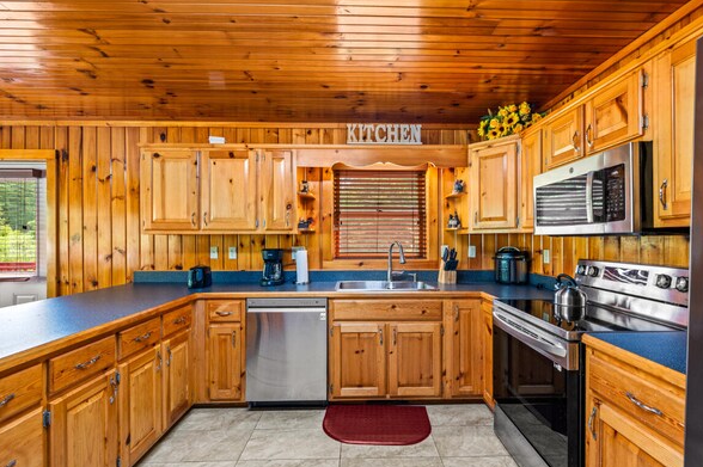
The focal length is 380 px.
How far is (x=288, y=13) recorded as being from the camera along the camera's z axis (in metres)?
1.88

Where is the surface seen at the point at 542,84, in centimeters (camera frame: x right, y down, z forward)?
(135, -106, 266)

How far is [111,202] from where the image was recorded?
3.47m

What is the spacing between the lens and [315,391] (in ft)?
9.16

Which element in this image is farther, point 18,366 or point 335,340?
point 335,340

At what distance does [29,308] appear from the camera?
212 centimetres

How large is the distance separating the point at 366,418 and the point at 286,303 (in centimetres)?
99

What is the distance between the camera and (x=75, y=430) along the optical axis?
1.63 m

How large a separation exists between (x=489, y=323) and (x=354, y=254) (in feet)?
4.46

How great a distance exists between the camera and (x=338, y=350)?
9.27ft

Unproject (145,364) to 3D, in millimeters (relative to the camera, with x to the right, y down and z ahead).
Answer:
(-1170, 749, 2178)

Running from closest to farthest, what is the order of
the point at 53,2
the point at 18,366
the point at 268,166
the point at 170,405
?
1. the point at 18,366
2. the point at 53,2
3. the point at 170,405
4. the point at 268,166

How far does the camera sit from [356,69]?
2465 millimetres

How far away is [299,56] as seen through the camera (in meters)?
2.31

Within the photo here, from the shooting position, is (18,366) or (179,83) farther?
(179,83)

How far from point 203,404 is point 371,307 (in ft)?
4.78

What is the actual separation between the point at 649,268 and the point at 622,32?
4.13 ft

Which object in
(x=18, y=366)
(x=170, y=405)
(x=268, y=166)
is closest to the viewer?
(x=18, y=366)

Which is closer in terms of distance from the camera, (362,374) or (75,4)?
(75,4)

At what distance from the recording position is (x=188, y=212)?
123 inches

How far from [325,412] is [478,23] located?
2663 mm

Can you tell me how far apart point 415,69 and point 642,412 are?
7.01ft

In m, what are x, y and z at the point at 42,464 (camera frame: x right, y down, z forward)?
(-1.16, 0.87, 1.45)
